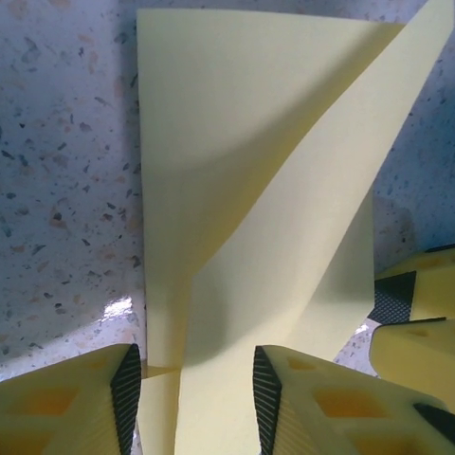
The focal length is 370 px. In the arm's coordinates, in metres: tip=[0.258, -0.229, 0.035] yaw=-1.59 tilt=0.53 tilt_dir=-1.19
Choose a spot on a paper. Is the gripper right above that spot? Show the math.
Paper: at (274, 114)
Where the gripper would land: (183, 347)
Offset right in the picture ≈ 0.033 m
Offset up in the picture ≈ 0.061 m
Picture right, in the arm's axes = (cos(yaw), sin(yaw)) = (cos(-1.59), sin(-1.59)) = (-0.019, -1.000)
Picture up, in the arm's axes = (-sin(yaw), cos(yaw)) = (1.000, -0.019)
Move = offset right × picture right + offset up × picture up = 0.033 × (-0.019, -1.000) + 0.061 × (1.000, -0.019) = (0.060, -0.034) m
Goal = tip + move = (0.258, -0.229) + (0.060, -0.034) = (0.318, -0.263) m
Length of the move = √(0.060² + (-0.034)²) = 0.069 m
Lined up (within 0.02 m)? 0.069 ≥ 0.02, so no
